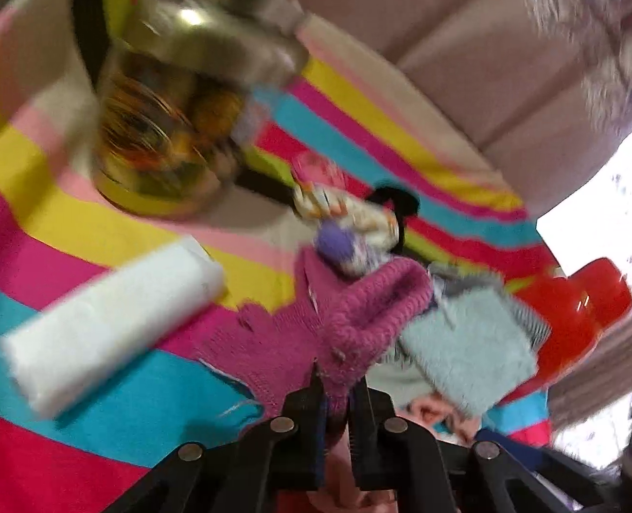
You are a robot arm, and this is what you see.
How far away does the white rolled cloth at pixel column 112, row 316 sit from the point where this was shot in inches? -> 4.6 inches.
Guess how far the magenta knitted glove at pixel column 364, row 320 is from the lens. (in inches) -> 3.6 inches.
How far away does the spot at column 456, row 163 sit from the point where this was shot in inches? -> 22.0 inches.
Looking from the camera, how much further away is the spot at column 451, row 279 than the spot at column 122, row 425 in inches? -> 5.7 inches.
Is the spot at column 406, row 178 further back in the scene than the spot at column 216, row 348? Yes or no? -> Yes.
From the camera's viewpoint, is the spot at column 265, row 34 closer in than the spot at column 364, row 32? Yes or no? -> Yes.
